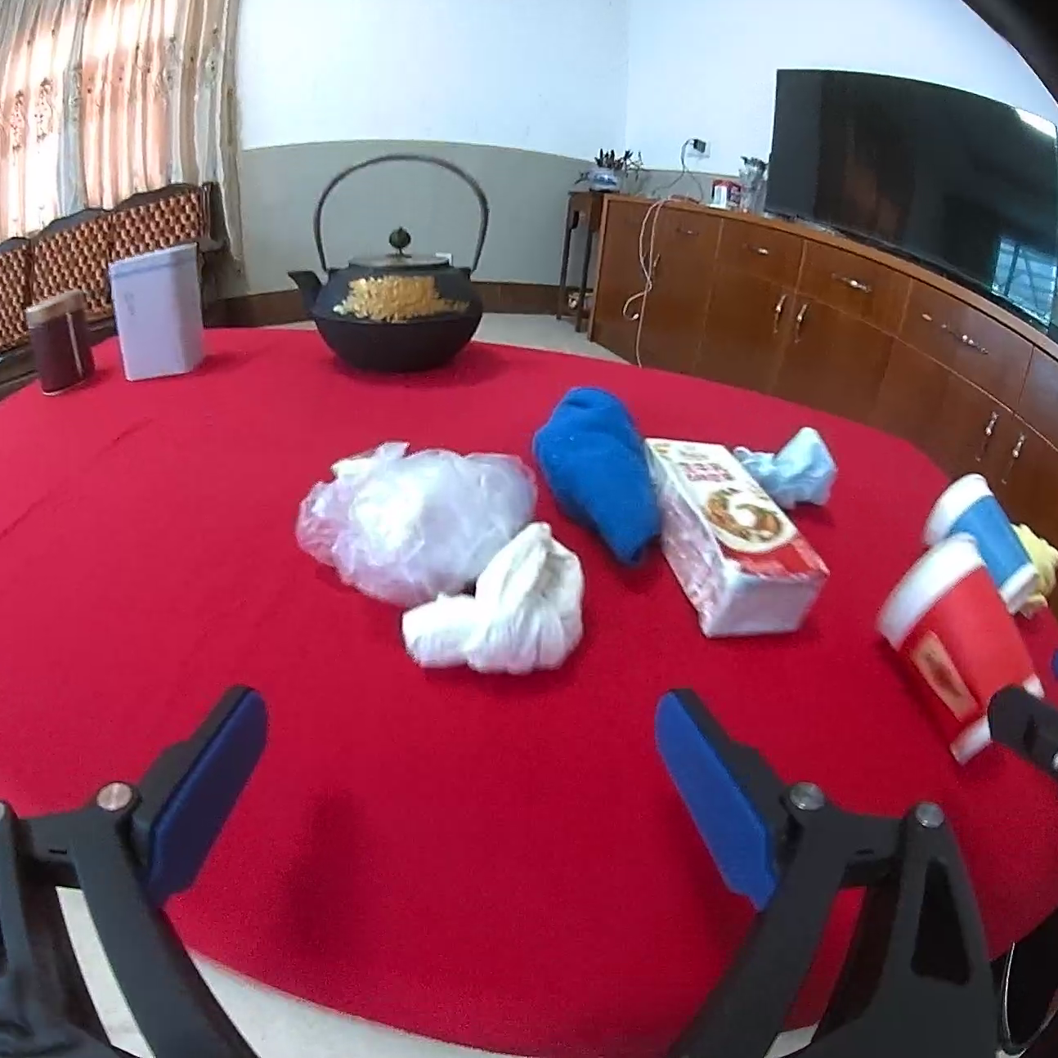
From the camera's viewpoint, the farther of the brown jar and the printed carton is the brown jar.
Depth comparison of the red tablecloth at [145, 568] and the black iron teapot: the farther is the black iron teapot.
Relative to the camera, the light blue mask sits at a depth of 24 cm.
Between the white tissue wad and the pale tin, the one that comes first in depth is the white tissue wad.
